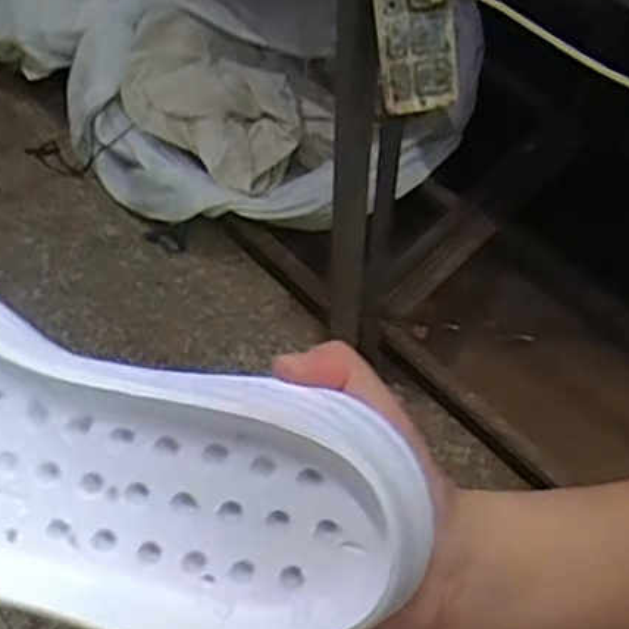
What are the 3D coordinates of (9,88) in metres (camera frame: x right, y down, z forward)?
(-0.747, -0.553, 2.066)

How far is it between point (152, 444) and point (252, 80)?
1431mm

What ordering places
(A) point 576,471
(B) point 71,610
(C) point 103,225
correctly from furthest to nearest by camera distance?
1. (C) point 103,225
2. (A) point 576,471
3. (B) point 71,610

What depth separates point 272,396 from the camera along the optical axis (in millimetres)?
276

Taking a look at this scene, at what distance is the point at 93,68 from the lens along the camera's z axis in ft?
5.83

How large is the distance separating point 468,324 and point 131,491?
4.503 ft

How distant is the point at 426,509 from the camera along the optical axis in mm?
269

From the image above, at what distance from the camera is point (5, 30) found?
1.95m

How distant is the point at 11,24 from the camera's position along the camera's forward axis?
1.91 metres

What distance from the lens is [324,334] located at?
1.65 meters

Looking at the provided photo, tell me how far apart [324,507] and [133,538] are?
6.6cm

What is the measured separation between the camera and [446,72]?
2.851ft

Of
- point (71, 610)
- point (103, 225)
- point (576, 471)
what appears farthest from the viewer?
point (103, 225)

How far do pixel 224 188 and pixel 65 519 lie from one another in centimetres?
142.3

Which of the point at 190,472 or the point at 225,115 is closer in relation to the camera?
the point at 190,472

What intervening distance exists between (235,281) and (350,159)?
54.8 cm

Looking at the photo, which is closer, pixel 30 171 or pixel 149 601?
pixel 149 601

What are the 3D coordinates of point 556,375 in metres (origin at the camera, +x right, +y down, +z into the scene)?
(0.455, 0.115, 1.573)

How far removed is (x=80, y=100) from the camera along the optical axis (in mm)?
1849

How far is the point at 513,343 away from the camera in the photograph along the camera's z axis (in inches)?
63.41

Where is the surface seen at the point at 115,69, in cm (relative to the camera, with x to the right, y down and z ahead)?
(-39.8, -48.9, 168.2)

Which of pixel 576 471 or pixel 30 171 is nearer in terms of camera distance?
pixel 576 471

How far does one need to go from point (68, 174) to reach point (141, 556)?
179.6cm
